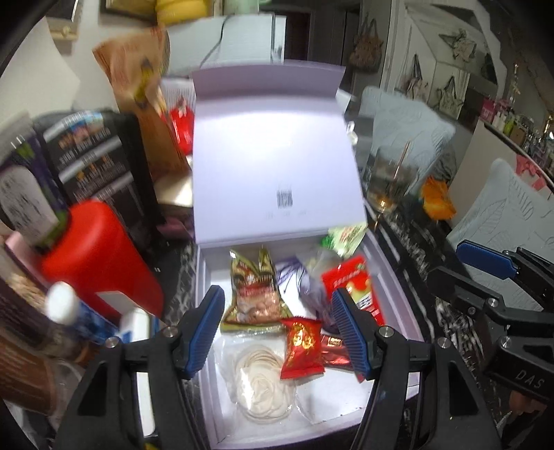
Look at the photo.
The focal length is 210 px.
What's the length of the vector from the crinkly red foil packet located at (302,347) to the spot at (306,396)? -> About 6.4 cm apart.
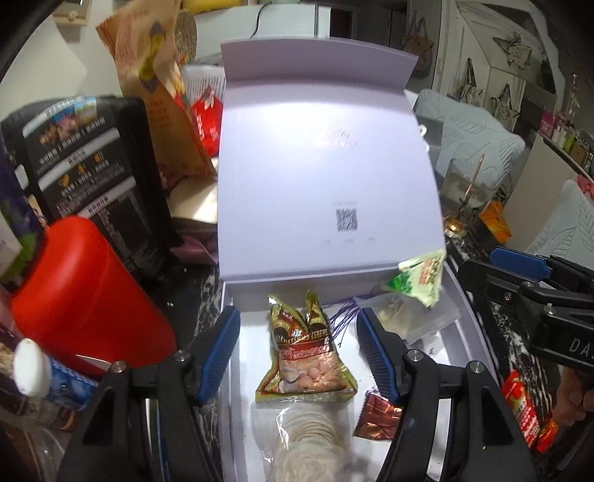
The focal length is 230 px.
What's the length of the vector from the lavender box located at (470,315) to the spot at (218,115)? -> About 38.8 cm apart.
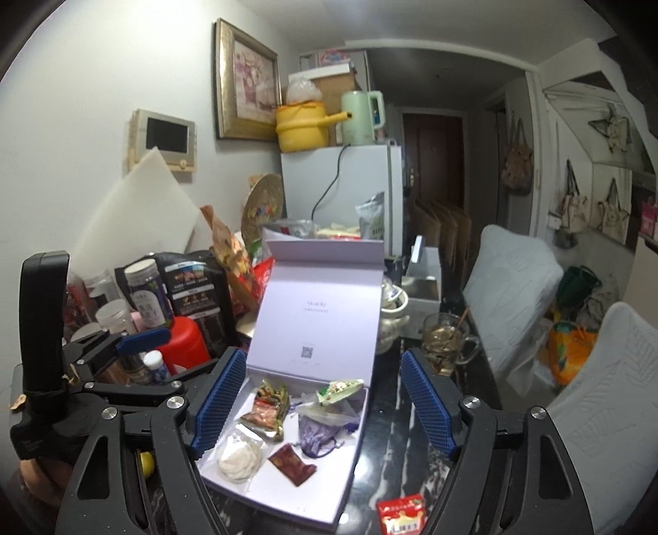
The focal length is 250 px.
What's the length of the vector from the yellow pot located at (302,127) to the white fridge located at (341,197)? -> About 33.3 cm apart.
